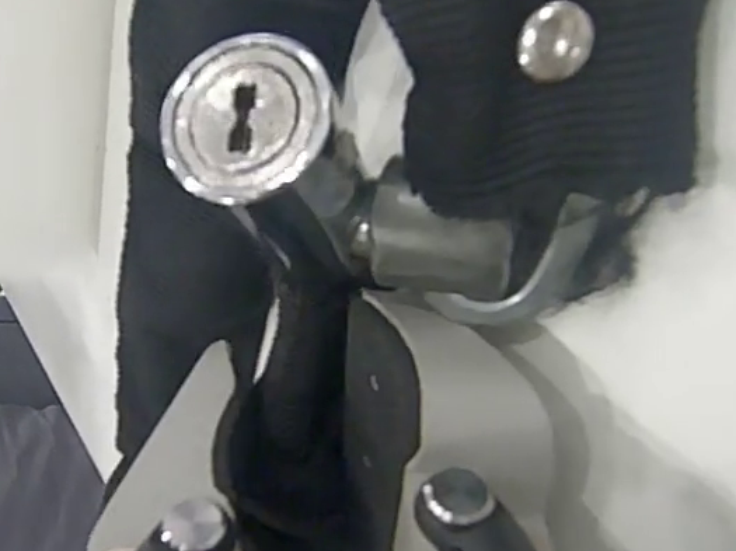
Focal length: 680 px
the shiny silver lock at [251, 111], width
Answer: The shiny silver lock at [251, 111]: about 24 mm.
